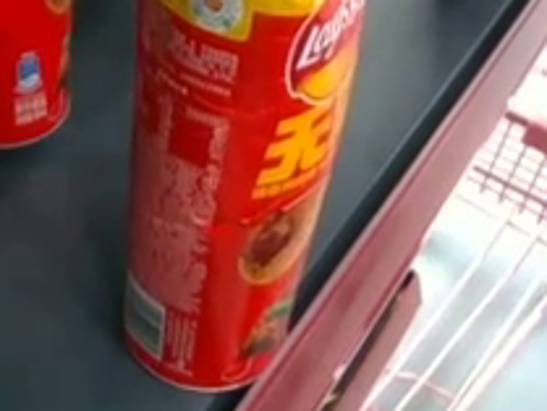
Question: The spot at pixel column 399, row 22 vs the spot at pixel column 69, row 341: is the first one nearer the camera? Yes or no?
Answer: no

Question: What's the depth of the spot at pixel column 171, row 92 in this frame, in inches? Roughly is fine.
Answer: 10

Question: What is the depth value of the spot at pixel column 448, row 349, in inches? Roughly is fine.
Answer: 58

